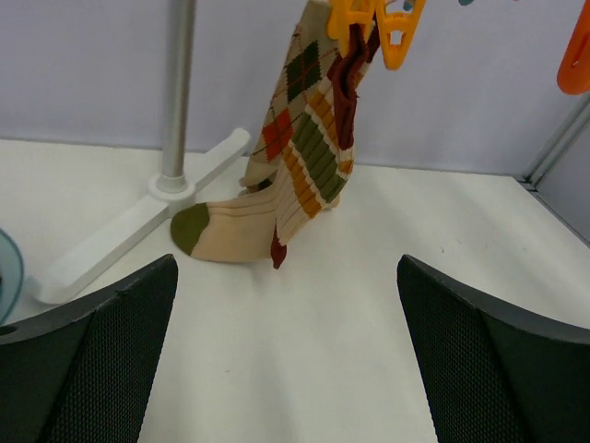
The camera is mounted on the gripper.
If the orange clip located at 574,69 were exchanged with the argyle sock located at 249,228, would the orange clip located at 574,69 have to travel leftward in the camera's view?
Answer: yes
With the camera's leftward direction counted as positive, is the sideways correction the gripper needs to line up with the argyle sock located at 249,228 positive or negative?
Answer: positive
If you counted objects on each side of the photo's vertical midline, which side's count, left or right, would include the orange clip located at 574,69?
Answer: right
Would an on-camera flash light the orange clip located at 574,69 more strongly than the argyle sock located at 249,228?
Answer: yes
